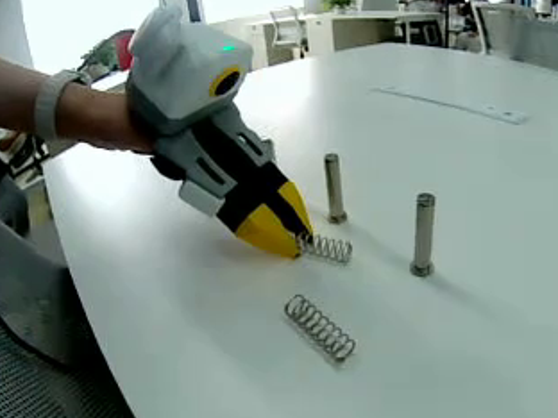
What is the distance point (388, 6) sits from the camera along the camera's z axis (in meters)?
5.282

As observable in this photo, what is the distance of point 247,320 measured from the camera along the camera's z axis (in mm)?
242

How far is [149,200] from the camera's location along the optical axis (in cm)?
42.6

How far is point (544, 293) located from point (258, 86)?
756mm

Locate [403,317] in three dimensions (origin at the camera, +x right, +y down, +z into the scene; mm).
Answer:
(76, 66, 218)

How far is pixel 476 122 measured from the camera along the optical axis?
48.6 cm

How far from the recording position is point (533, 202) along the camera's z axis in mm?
298

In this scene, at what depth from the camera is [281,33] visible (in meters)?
4.310

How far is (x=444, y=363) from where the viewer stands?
0.183 meters

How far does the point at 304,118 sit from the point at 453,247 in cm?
36.4

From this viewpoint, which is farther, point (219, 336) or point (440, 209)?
point (440, 209)

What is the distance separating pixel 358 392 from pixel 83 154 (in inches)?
27.65

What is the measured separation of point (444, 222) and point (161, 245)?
250 millimetres

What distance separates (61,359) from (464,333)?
28.6 centimetres

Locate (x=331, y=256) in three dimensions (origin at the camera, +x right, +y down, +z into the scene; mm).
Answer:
(39, 35, 280)

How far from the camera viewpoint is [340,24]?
3575mm

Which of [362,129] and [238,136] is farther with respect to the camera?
[362,129]

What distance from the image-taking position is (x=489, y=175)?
13.82 inches

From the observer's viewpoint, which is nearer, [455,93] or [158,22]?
[158,22]

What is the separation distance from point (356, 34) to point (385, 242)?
3.962m

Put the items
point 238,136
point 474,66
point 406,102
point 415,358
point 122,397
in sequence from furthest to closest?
1. point 474,66
2. point 406,102
3. point 238,136
4. point 122,397
5. point 415,358

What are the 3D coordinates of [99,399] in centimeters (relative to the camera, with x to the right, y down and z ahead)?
(-13.5, 12.8, 22.5)

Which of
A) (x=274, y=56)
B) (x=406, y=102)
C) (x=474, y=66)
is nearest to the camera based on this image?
(x=406, y=102)
